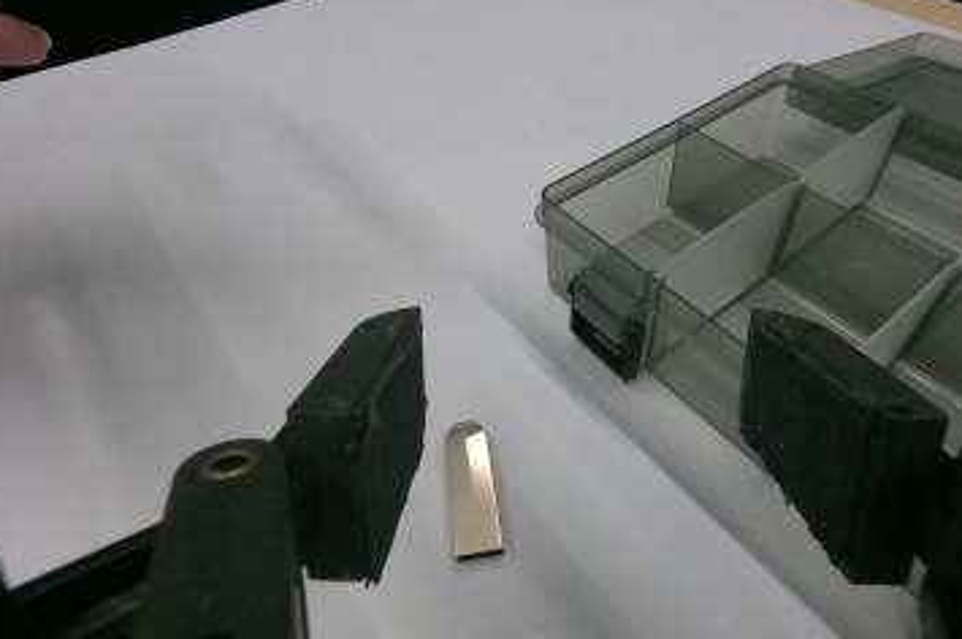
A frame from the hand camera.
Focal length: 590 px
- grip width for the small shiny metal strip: 13 mm.
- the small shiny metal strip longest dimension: 36 mm.
